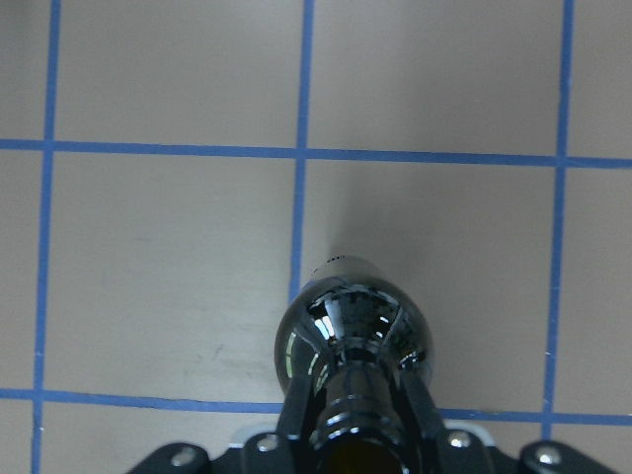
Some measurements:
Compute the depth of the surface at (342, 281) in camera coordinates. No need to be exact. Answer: approx. 209 millimetres
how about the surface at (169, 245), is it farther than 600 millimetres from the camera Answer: no
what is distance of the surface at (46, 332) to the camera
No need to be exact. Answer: approx. 432 millimetres
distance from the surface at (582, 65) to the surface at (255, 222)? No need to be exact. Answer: approx. 335 millimetres
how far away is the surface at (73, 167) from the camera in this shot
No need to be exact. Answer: approx. 429 millimetres
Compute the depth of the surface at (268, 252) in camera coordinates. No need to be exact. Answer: approx. 427 millimetres
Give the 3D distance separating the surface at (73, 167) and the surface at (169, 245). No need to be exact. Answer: approx. 117 millimetres
